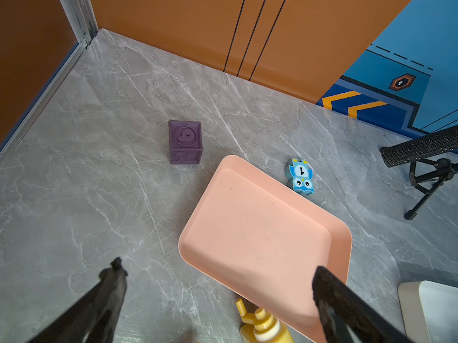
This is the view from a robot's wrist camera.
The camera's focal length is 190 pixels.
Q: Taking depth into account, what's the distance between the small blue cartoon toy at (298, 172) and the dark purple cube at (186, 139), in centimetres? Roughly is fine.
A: ~24 centimetres
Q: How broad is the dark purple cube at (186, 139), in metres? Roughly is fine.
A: ~0.05 metres
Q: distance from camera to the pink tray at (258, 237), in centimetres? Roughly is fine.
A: ~34 centimetres
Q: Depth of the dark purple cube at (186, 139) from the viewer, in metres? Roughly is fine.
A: ~0.32 metres
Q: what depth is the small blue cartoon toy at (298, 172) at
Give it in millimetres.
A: ~395 millimetres
